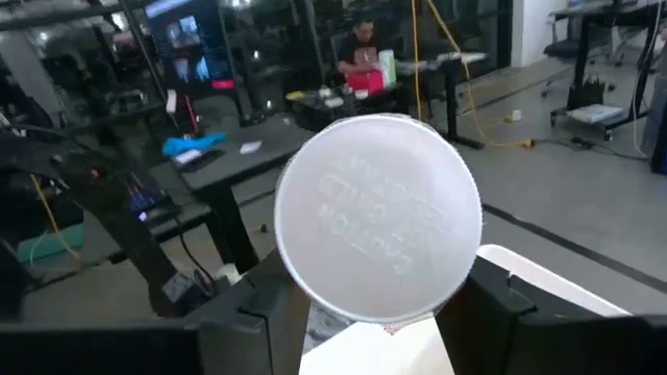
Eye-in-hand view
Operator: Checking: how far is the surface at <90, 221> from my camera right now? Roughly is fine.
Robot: 115 centimeters
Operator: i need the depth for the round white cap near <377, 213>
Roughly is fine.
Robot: 7 centimeters
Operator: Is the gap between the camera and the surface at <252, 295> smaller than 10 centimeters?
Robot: Yes
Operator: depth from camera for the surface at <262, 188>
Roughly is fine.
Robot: 311 centimeters
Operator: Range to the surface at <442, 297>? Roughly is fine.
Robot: 7 centimeters
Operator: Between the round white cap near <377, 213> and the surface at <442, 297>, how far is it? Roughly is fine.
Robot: 2 centimeters
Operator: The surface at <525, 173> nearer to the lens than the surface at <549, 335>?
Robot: No
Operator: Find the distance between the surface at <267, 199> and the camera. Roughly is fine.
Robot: 291 centimeters
